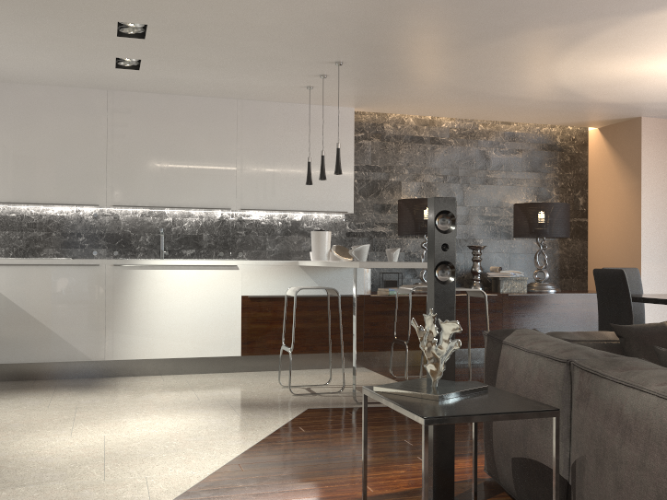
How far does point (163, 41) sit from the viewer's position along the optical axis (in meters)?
5.66

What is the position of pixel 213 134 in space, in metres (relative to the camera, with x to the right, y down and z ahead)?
(-1.10, -1.06, 7.57)

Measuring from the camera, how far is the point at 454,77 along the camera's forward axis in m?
6.54

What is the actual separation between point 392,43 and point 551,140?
3.92 m

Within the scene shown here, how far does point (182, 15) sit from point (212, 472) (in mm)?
2759

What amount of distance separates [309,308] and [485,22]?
3.32 metres

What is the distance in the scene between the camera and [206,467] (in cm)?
399

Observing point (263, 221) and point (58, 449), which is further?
point (263, 221)

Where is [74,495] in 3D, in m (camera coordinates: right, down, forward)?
(-1.10, 1.05, 3.54)

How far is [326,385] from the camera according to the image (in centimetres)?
650

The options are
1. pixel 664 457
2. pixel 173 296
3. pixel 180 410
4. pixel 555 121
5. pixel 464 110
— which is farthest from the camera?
pixel 555 121

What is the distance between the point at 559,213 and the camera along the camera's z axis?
822 cm

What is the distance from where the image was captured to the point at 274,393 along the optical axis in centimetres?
614

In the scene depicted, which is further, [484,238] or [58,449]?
[484,238]

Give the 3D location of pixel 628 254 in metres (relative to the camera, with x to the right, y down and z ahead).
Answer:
(3.09, 0.05, 8.28)

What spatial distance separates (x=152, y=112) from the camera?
7.43m

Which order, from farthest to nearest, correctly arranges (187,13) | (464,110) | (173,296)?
(464,110)
(173,296)
(187,13)

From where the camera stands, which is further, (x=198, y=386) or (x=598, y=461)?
(x=198, y=386)

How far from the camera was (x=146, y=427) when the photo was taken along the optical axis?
493cm

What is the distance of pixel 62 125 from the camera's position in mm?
7228

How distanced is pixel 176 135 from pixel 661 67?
4.20m

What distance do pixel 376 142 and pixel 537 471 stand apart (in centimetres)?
577

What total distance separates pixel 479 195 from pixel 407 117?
1.15 metres
